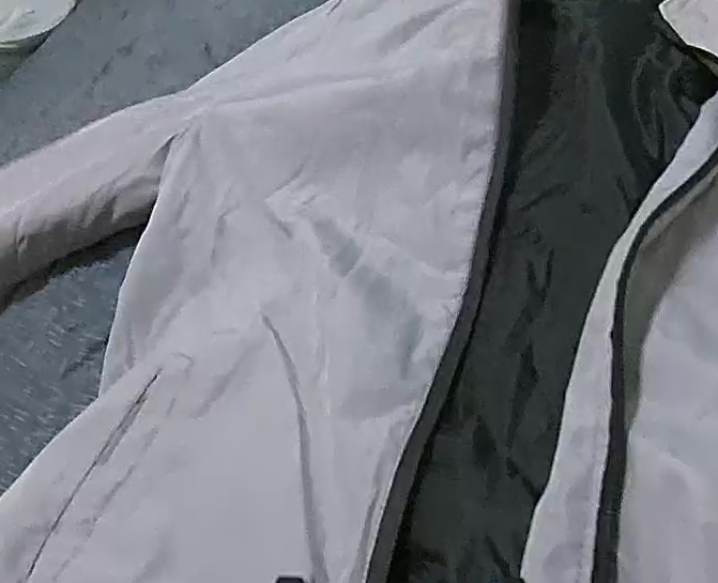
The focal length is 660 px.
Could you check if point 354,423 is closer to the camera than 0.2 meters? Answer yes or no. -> No
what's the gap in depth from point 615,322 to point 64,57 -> 0.656 meters
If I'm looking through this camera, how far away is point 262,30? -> 0.582 meters
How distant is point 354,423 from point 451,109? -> 0.190 meters
